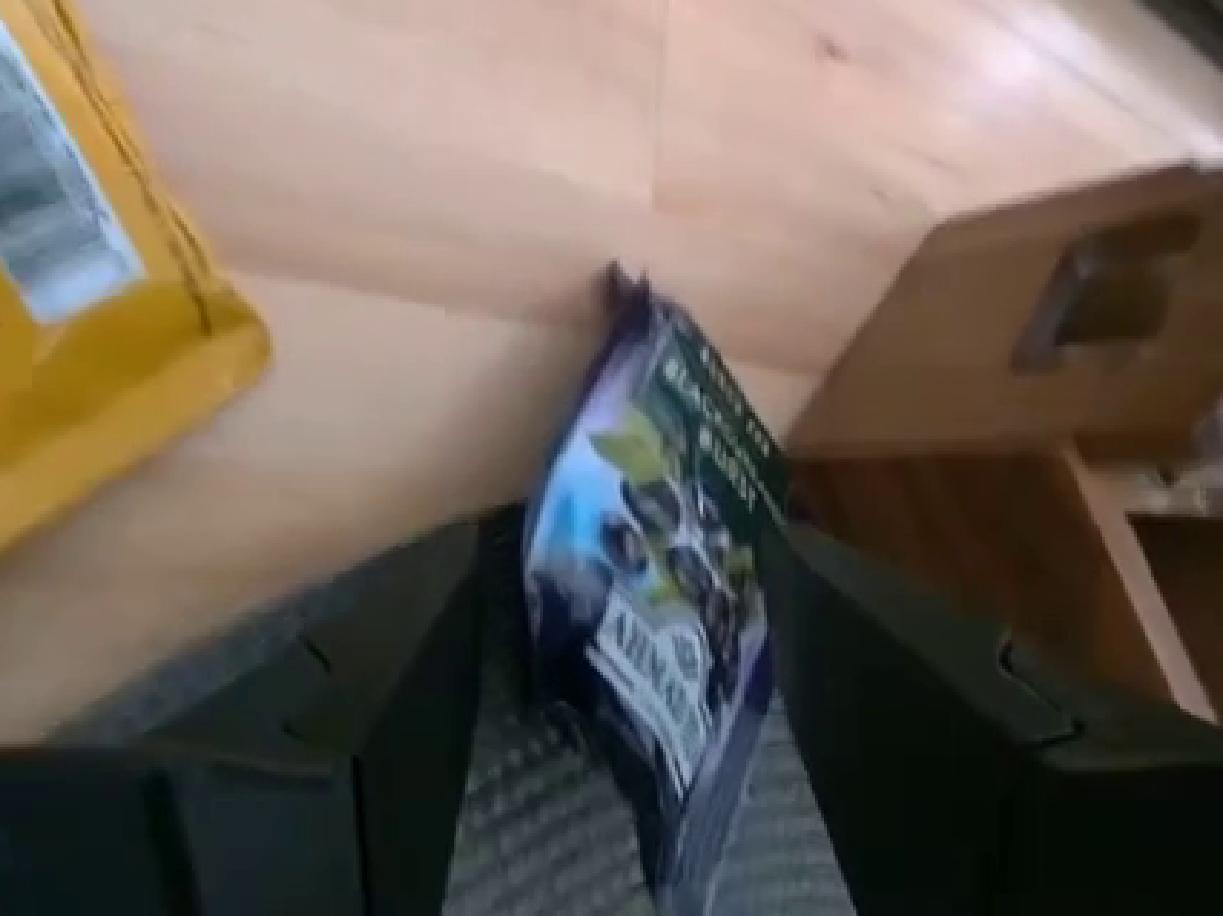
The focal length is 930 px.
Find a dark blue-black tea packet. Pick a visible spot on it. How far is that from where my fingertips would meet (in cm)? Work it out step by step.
Where the fingertips would meet: at (630, 570), depth ~ 11.0 cm
Dark blue-black tea packet: at (658, 498), depth ~ 13.0 cm
Ahead = object depth - fingertip depth = 13.0 - 11.0 = 2.0 cm
Right of the fingertips ~ 0.6 cm
Down from the fingertips ~ -0.6 cm
Distance = sqrt(ahead**2 + right**2 + down**2) = sqrt(2.0**2 + 0.6**2 + (-0.6)**2) = 2.2 cm
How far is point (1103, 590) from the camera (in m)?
0.141
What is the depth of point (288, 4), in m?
0.118
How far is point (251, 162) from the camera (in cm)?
11.5
